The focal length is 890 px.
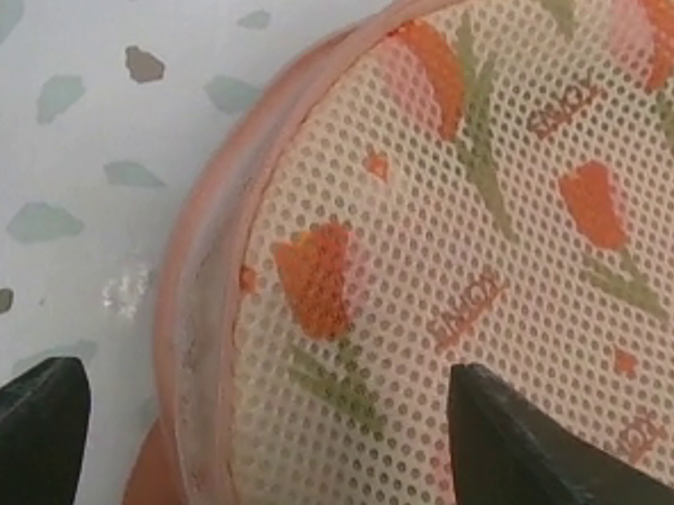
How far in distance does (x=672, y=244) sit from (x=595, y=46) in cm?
4.9

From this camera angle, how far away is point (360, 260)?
0.174 meters

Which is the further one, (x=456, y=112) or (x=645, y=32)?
(x=645, y=32)

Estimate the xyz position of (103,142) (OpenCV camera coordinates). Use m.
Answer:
(-0.058, -0.027, 0.219)

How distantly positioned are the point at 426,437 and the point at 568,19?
0.328 ft

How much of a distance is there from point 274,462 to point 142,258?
74 mm

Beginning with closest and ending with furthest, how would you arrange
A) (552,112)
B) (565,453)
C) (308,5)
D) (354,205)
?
1. (565,453)
2. (354,205)
3. (552,112)
4. (308,5)

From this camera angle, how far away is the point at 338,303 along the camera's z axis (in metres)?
0.171

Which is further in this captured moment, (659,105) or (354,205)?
(659,105)

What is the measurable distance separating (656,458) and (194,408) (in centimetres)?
9.9

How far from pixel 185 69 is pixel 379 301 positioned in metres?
0.091

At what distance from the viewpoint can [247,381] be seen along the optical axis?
6.49 inches

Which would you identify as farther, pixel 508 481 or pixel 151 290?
pixel 151 290

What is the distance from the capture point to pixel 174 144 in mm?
224

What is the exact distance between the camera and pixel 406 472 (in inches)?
6.67

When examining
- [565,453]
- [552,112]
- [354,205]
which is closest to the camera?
[565,453]

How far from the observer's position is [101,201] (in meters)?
0.217

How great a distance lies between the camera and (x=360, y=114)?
17.9 cm

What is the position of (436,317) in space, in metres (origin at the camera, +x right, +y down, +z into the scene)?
(0.020, 0.013, 0.179)

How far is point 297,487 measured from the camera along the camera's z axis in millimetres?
166

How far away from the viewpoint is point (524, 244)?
0.631 feet

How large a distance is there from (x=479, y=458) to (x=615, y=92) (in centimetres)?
11.5

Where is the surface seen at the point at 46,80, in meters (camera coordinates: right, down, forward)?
(-0.072, -0.043, 0.217)
